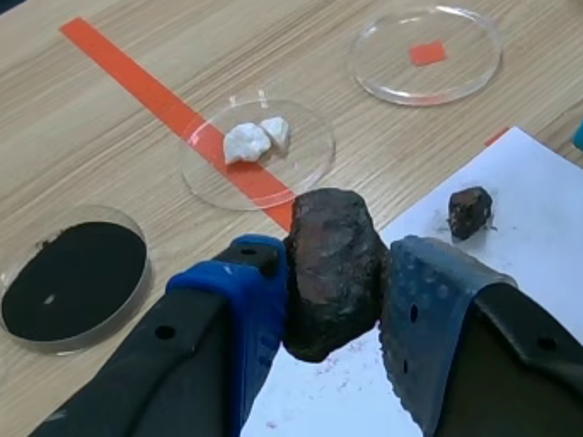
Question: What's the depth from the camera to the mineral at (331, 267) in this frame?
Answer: 0.134 m

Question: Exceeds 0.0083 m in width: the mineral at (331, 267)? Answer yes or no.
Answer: Yes

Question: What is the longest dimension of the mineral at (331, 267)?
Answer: 0.034 m

